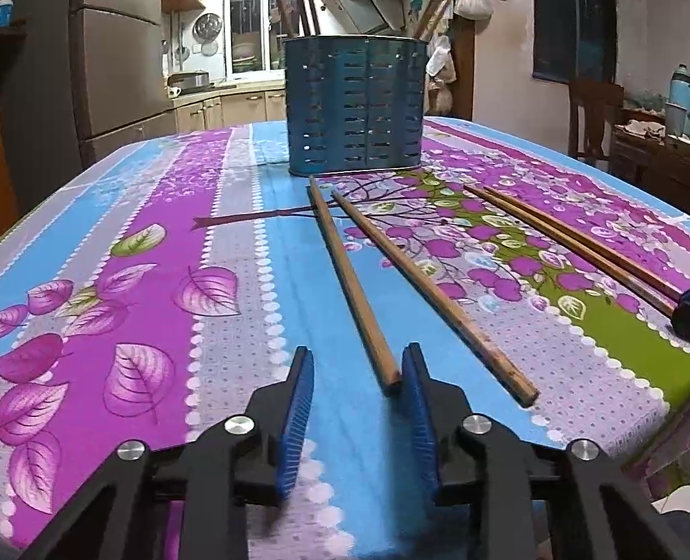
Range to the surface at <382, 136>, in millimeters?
348mm.
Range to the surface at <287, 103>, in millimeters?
329mm.
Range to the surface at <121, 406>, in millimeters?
118mm.
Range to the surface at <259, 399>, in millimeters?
94mm.
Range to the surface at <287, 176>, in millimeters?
356mm.
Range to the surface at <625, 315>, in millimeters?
155mm.
